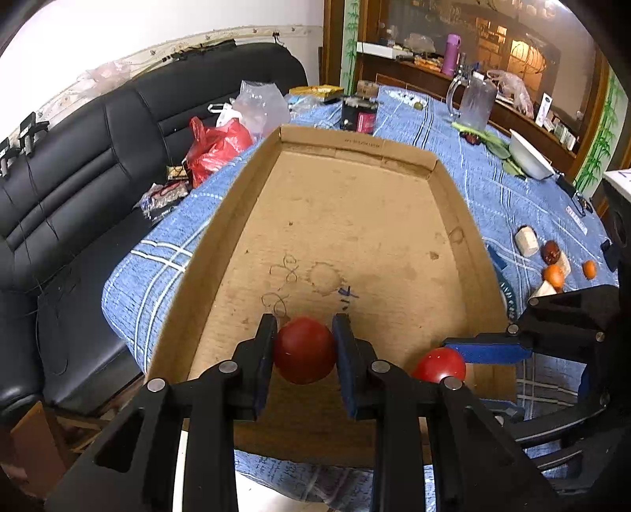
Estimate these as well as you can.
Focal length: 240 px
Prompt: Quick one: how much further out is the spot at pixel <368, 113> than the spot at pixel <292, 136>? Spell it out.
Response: Five centimetres

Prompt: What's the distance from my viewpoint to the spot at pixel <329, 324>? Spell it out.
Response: Fifteen centimetres

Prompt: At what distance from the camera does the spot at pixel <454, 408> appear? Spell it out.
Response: Five centimetres

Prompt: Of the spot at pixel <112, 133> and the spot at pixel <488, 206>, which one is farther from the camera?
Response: The spot at pixel <112, 133>

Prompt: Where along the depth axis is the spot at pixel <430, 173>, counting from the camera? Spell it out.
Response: Twenty-seven centimetres

